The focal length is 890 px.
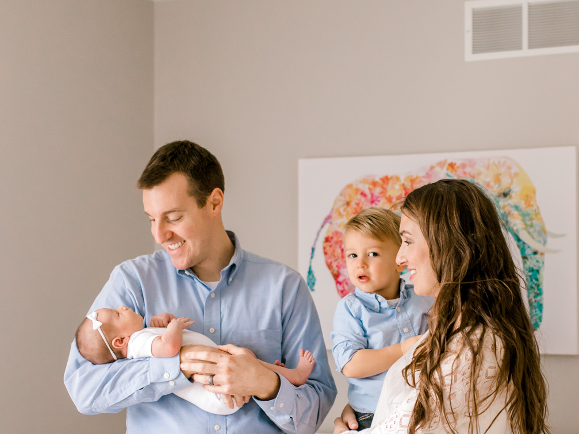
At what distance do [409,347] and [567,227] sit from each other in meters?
1.17

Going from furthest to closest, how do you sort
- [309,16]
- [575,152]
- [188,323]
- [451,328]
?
[309,16] → [575,152] → [188,323] → [451,328]

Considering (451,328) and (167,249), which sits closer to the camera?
(451,328)

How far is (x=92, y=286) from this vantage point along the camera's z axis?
3.11 metres

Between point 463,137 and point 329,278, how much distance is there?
2.18ft

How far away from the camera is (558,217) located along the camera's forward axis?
8.96 feet

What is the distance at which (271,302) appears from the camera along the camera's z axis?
5.87 ft

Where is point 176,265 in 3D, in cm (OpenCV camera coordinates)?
(-22, 10, 175)

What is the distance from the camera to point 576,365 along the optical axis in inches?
106

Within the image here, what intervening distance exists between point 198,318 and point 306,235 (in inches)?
54.9

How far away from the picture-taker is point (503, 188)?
281 centimetres

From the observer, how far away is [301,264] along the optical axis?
3.16m

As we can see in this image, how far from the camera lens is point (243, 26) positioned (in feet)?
10.9

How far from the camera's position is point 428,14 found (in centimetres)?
301

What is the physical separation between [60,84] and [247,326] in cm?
155

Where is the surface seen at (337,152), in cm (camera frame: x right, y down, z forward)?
(17, -22, 314)

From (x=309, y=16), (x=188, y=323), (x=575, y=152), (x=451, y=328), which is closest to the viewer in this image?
(x=451, y=328)

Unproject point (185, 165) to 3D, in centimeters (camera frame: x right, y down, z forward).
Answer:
(-19, -10, 172)

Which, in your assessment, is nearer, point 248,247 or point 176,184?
point 176,184

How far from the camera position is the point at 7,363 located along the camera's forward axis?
2.72 meters

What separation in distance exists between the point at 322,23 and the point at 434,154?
0.64 m

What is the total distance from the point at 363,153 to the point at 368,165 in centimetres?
7

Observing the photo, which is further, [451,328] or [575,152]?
[575,152]
